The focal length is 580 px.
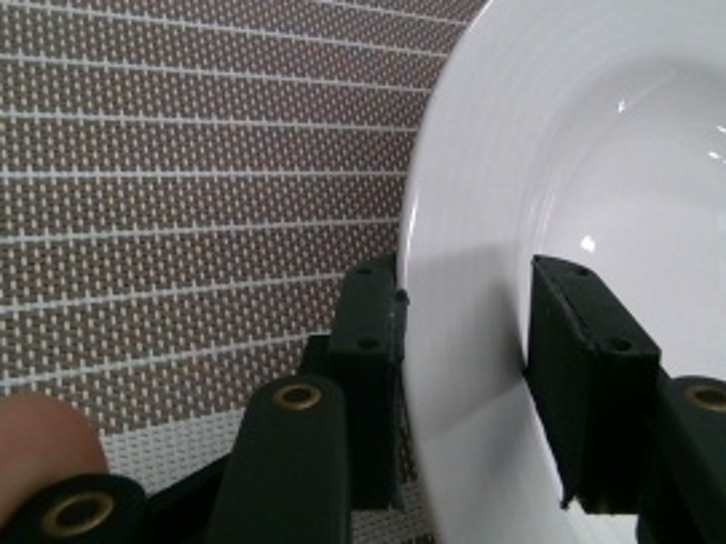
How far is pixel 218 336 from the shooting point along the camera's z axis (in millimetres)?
121

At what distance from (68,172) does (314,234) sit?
51 mm

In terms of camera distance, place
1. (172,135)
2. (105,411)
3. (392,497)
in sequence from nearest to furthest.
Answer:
(392,497) < (105,411) < (172,135)

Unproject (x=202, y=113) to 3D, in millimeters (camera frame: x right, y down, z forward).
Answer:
(-36, -36, 134)

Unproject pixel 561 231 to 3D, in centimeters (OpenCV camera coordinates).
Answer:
(4.7, -1.0, 13.5)

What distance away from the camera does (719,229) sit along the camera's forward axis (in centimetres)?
16.6

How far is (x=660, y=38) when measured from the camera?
0.464 ft

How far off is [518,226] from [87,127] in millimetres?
89

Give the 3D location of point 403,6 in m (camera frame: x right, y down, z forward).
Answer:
(0.012, -0.078, 0.171)

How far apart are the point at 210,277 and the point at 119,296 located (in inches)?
0.69

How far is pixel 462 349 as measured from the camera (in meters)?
0.09

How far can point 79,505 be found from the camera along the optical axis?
0.194 ft

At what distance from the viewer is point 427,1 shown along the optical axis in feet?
0.58

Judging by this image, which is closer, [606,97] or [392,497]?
[392,497]

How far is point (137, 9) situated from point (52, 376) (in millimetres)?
83

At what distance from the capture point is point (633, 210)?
155mm

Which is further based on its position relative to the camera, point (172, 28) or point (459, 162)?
point (172, 28)

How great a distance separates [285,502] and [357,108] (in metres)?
0.12

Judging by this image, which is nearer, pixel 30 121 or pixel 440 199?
pixel 440 199

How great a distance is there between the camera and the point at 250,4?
14.9 cm

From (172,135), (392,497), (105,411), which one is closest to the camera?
(392,497)

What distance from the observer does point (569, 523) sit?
0.288ft

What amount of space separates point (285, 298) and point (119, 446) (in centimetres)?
4.2
